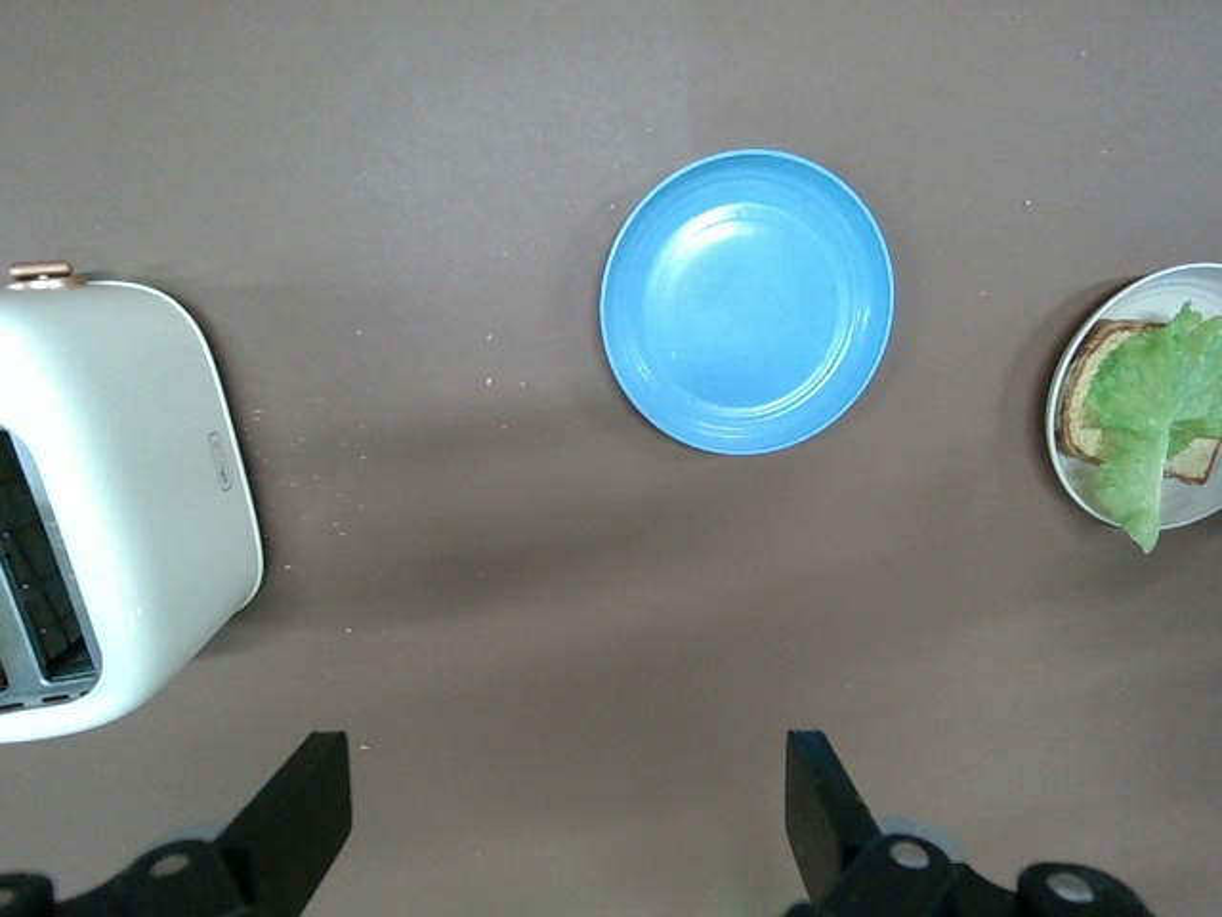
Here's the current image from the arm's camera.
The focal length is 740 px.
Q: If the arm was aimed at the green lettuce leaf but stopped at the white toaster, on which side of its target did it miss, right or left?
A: Left
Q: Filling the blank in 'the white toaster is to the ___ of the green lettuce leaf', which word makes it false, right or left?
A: Right
